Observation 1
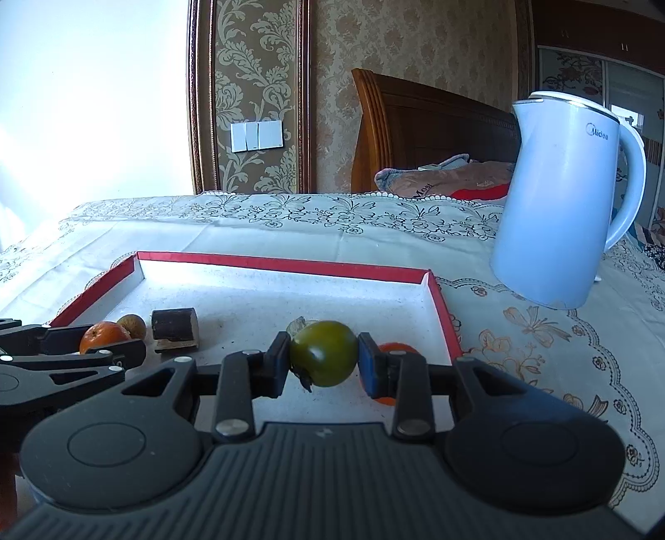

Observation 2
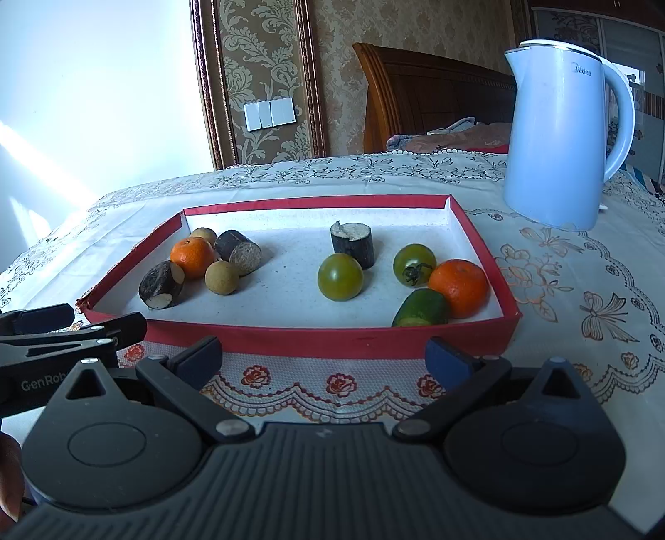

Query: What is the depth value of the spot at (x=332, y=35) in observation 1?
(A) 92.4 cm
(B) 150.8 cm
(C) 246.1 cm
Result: A
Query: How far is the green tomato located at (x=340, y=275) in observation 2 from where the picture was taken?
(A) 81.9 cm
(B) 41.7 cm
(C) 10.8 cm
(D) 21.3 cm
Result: D
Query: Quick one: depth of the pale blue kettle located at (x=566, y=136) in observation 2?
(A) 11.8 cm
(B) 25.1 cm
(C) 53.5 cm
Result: B
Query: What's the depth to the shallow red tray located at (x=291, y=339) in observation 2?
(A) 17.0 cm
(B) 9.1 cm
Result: A
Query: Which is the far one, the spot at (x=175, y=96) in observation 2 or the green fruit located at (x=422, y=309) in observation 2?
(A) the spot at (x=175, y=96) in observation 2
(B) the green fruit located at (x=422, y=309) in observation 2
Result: A
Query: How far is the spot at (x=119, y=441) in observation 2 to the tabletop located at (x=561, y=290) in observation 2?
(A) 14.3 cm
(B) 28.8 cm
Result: B
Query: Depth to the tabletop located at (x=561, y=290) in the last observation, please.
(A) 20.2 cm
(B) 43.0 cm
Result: A
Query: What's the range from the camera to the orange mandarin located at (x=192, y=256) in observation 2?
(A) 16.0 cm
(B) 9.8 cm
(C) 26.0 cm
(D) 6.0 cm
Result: C
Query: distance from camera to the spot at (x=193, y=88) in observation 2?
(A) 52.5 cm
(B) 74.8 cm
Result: B
